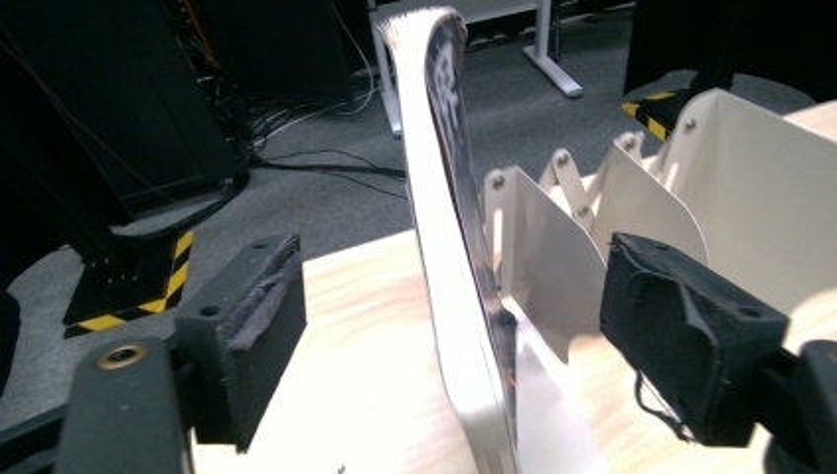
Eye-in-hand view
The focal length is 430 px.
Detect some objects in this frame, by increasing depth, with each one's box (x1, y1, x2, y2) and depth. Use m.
- yellow black striped base: [65, 231, 193, 338], 1.462 m
- yellow black striped base: [622, 89, 689, 140], 1.596 m
- white metal table leg: [367, 0, 403, 136], 1.975 m
- white metal table leg: [523, 0, 582, 99], 2.021 m

